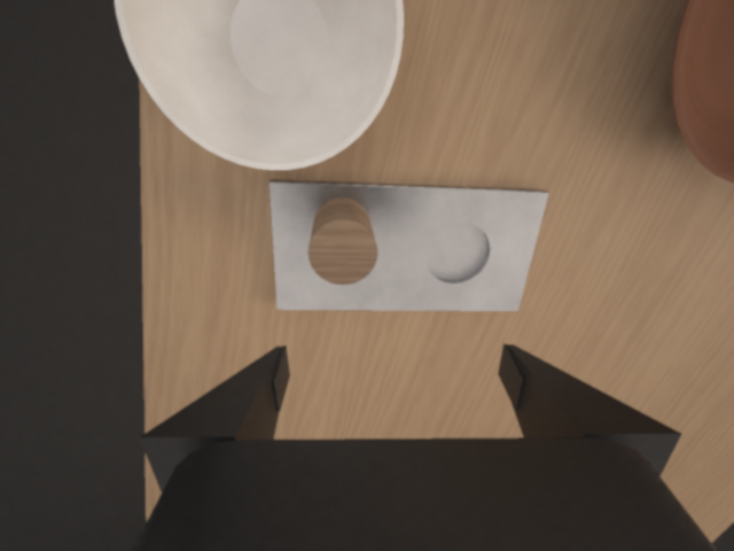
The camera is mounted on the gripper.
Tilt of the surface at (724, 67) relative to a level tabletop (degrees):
0
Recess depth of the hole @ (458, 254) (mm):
6
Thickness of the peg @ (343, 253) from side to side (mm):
40
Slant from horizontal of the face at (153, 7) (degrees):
63
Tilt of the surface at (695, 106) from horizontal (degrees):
30
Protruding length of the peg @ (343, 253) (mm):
53
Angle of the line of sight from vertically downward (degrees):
26
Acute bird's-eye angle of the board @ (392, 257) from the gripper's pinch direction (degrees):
4
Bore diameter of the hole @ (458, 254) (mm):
49
